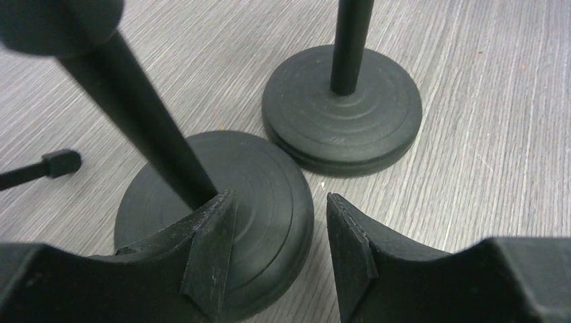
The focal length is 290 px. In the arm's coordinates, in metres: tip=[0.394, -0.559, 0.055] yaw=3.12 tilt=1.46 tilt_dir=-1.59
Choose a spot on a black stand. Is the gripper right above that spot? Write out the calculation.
Black stand: at (341, 104)
Spot straight below the gripper: (281, 206)
Error right in the image ≈ 0.039 m
Error up in the image ≈ 0.066 m
Image right, in the arm's axes = (cos(yaw), sin(yaw)) = (cos(3.12), sin(3.12)) = (-1.000, 0.022)
Image up, in the arm's axes = (-sin(yaw), cos(yaw)) = (-0.022, -1.000)
Move = error right * image right + error up * image up = 0.039 * (-1.000, 0.022) + 0.066 * (-0.022, -1.000) = (-0.040, -0.065) m
Target = tip + move = (0.394, -0.559) + (-0.040, -0.065) = (0.354, -0.624) m
Length of the move = sqrt((-0.040)^2 + (-0.065)^2) = 0.076 m
Lined up (within 0.02 m)? 0.076 >= 0.02, so no
